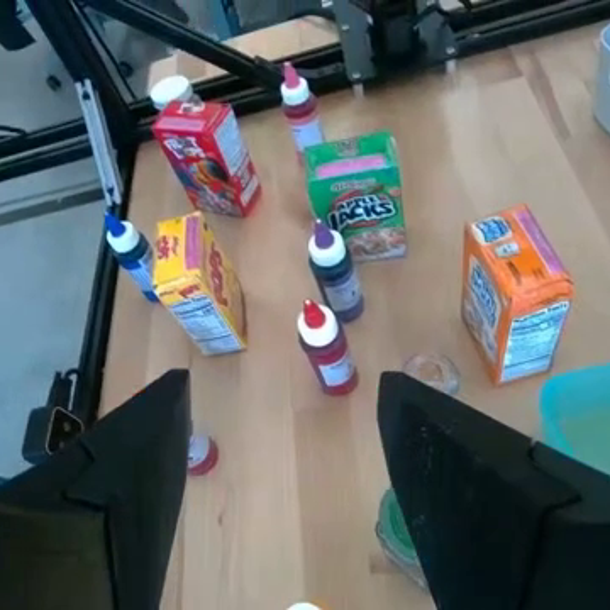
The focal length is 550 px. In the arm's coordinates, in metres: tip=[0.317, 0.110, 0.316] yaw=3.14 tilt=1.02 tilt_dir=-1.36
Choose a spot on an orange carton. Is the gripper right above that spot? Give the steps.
Orange carton: pixel (517, 282)
Spot straight below the gripper: (415, 607)
Offset right in the picture ≈ 0.098 m
Offset up in the picture ≈ 0.156 m
Picture right, in the arm's axes = (cos(yaw), sin(yaw)) = (cos(3.14), sin(3.14)) = (-1.000, 0.002)
Picture up, in the arm's axes = (-sin(yaw), cos(yaw)) = (-0.002, -1.000)
Move = offset right * picture right + offset up * picture up = 0.098 * (-1.000, 0.002) + 0.156 * (-0.002, -1.000) = (-0.098, -0.156) m
New position = tip + move = (0.317, 0.110) + (-0.098, -0.156) = (0.219, -0.046) m
Length of the move = sqrt((-0.098)^2 + (-0.156)^2) = 0.184 m
Lined up (within 0.02 m)? 0.184 >= 0.02, so no
